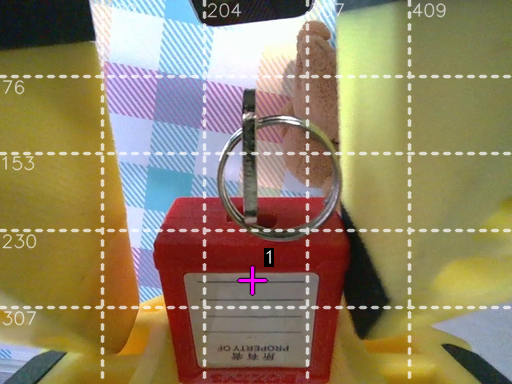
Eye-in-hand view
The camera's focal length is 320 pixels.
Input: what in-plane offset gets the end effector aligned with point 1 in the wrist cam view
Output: Left: 1mm, up: 31mm
